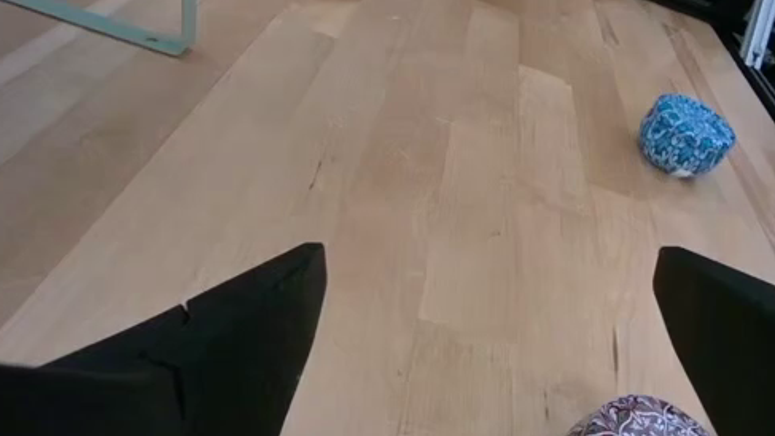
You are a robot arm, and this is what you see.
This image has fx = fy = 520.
How far away along the pointing direction is the round blue patterned candle located at (688,137) from the gripper fingertips, in cm? No need to be exact. Leave out the unit.
Answer: 26
Left or right of the claw is the round blue patterned candle located at (688,137)?
Answer: right
